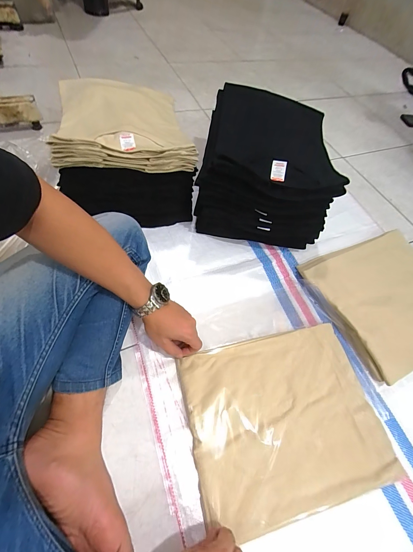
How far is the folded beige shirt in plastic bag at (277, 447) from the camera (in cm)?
46.2
